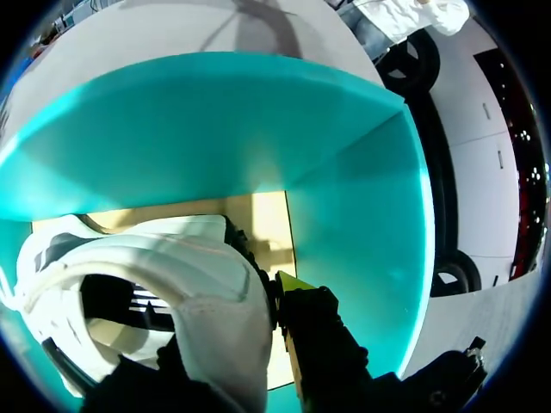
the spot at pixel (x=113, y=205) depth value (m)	0.108
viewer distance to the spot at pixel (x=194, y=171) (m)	0.087
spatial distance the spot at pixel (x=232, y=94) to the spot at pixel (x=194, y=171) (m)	0.057
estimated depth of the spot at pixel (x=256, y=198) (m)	0.169
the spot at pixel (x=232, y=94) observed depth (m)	0.039
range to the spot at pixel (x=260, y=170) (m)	0.107
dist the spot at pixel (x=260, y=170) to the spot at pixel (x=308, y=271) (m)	0.097
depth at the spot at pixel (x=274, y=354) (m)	0.162
